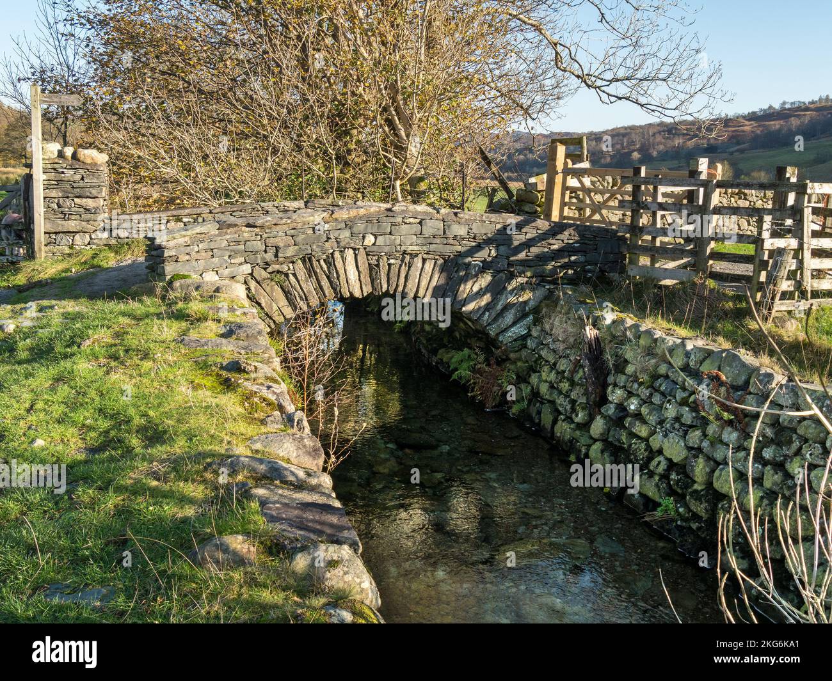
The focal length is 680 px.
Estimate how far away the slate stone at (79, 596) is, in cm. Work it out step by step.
Edges: (43, 592), (113, 596)
Real size ≈ 35.3 cm
Size in the image = sqrt((113 - 43)^2 + (596 - 592)^2) = 70 px
Distance from the camera = focal length * real size / size in the image = 680 * 35.3 / 70 = 342.9 cm
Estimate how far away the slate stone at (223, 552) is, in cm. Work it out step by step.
Edges: (190, 558), (256, 547)
Real size ≈ 36.7 cm
Size in the image = sqrt((256 - 190)^2 + (558 - 547)^2) = 67 px
Distance from the camera = focal length * real size / size in the image = 680 * 36.7 / 67 = 372.5 cm
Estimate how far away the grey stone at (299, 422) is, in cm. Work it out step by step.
Edges: (296, 410), (304, 435)
Real size ≈ 22.2 cm
Size in the image = sqrt((304 - 296)^2 + (435 - 410)^2) = 26 px
Distance from the camera = focal length * real size / size in the image = 680 * 22.2 / 26 = 580.6 cm
